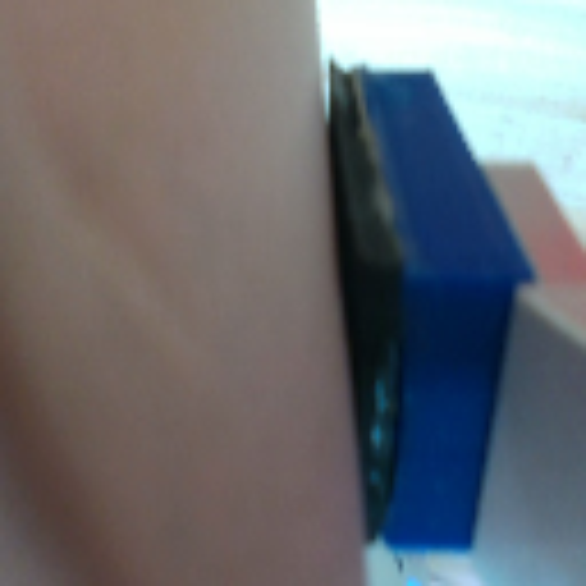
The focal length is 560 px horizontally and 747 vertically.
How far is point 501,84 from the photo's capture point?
0.834ft

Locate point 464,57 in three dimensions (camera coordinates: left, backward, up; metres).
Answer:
(-0.075, -0.249, 0.077)

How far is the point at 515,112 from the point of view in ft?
0.853

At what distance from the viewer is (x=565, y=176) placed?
275 millimetres

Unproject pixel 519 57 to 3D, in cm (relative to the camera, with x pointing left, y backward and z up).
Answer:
(-9.8, -24.8, 7.6)

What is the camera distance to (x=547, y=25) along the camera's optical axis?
0.790ft

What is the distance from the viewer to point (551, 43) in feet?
0.801

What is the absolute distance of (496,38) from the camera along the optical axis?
245 millimetres

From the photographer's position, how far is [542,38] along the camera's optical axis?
9.59 inches

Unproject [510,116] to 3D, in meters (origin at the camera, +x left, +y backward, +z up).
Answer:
(-0.099, -0.262, 0.060)

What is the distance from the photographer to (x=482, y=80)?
0.254m

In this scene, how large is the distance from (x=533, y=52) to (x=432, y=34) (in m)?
0.044

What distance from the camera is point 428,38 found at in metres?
0.246
